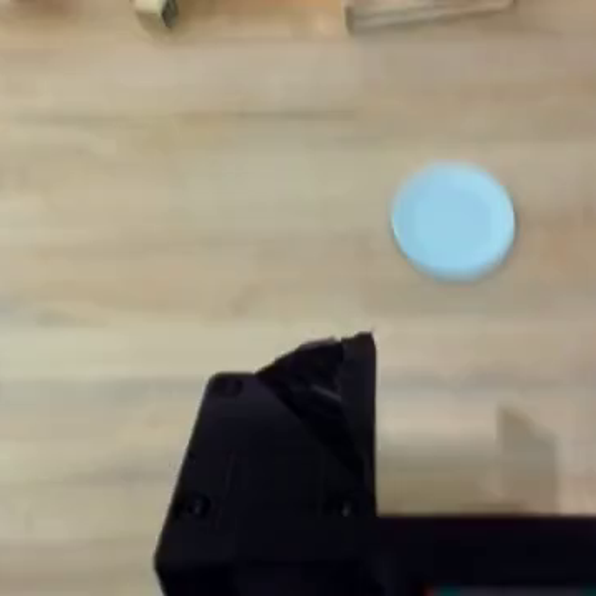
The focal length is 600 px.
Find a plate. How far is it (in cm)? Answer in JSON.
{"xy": [454, 219], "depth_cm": 57.2}
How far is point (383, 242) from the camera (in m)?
0.571
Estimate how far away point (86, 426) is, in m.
0.525
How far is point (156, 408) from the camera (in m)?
0.529
